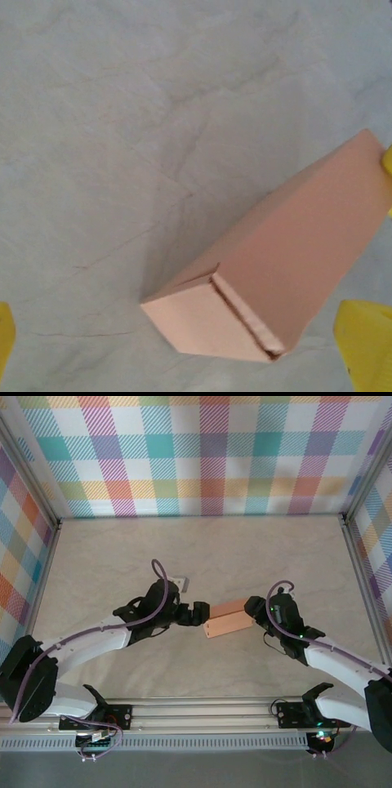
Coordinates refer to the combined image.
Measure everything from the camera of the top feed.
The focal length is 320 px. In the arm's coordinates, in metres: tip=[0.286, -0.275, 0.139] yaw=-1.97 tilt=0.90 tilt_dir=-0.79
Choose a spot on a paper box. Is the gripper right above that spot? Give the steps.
Paper box: pixel (289, 254)
Spot straight below the gripper: (88, 318)
Gap right in the picture ≈ 0.056 m
Gap up in the picture ≈ 0.024 m
Picture right, in the arm's axes = (cos(yaw), sin(yaw)) = (cos(-1.97), sin(-1.97)) = (-0.389, -0.921)
Picture up, in the arm's axes = (-sin(yaw), cos(yaw)) = (0.921, -0.389)
Move = gap right · picture right + gap up · picture up = 0.056 · (-0.389, -0.921) + 0.024 · (0.921, -0.389) = (0.000, -0.061) m
Goal = tip + move = (0.286, -0.275) + (0.000, -0.061) = (0.286, -0.336) m
Length of the move = √(0.000² + (-0.061)²) = 0.061 m
Lined up (within 0.02 m)? 0.061 ≥ 0.02, so no
